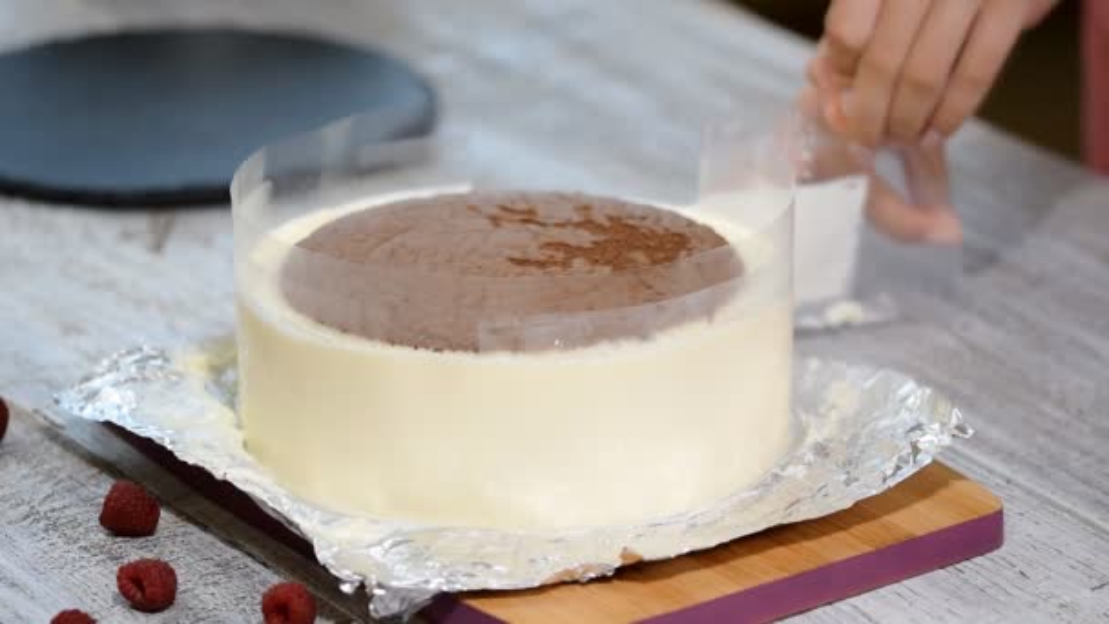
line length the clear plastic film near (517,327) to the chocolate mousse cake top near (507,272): 1.1 in.
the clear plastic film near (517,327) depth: 38.1 in.
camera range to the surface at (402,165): 45.3 in.
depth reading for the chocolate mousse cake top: 38.8 in.
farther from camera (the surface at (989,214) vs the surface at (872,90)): The surface at (989,214).
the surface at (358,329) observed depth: 38.9 in.
